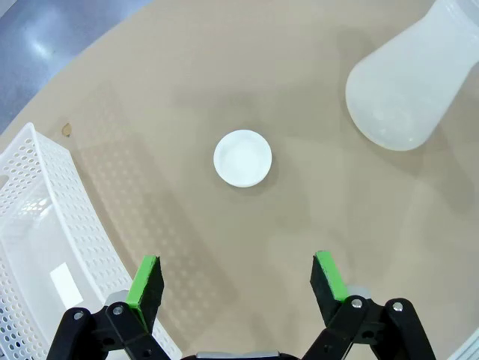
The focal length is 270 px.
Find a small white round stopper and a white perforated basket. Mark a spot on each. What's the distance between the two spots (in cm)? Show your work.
Small white round stopper: pixel (242, 158), depth ≈ 25.2 cm
White perforated basket: pixel (46, 225), depth ≈ 27.1 cm
Gap across the image ≈ 25.2 cm
Depth gap = 27.1 - 25.2 = 1.9 cm
Distance = sqrt(gap across the image^2 + depth gap^2) = sqrt(25.2^2 + 1.9^2) = 25.3 cm
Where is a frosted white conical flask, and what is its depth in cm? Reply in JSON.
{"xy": [407, 91], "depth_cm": 17.0}
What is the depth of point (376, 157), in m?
0.244
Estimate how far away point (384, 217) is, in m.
0.236
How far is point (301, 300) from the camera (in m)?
0.234
